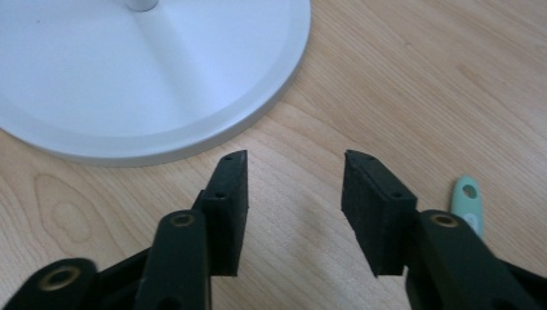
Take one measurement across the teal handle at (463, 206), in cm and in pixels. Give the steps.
Real size ~ 1.5 cm
Opposite edges: (452, 206), (481, 206)
Size in pixels = 481 - 452 = 29 px
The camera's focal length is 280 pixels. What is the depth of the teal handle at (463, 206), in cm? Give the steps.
Depth = focal length * real size / size in pixels = 280 * 1.5 / 29 = 14.5 cm
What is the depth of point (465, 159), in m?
0.158
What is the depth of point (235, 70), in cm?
15.9
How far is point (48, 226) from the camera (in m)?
0.133
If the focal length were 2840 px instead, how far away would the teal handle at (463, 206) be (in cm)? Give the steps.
Depth = focal length * real size / size in pixels = 2840 * 1.5 / 29 = 146.9 cm
